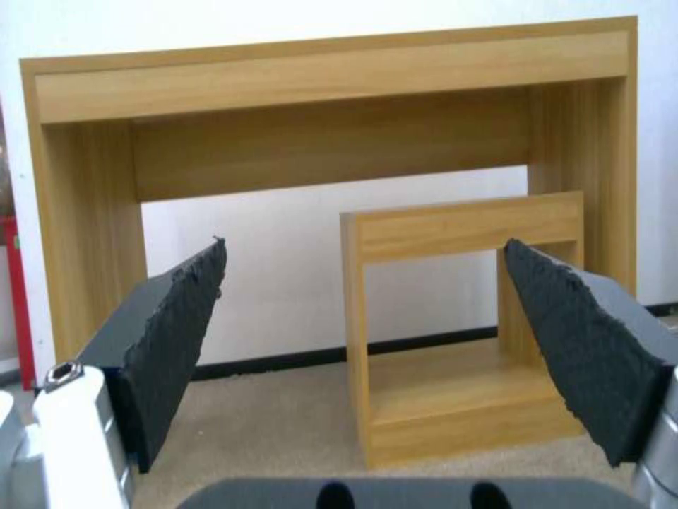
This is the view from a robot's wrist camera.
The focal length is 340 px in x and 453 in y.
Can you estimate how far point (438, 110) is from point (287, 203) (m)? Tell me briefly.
That's roughly 0.63 metres.
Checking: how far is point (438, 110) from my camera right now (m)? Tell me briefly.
It's roughly 1.05 metres from the lens.
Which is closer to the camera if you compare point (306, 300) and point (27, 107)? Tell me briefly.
I'd say point (27, 107).
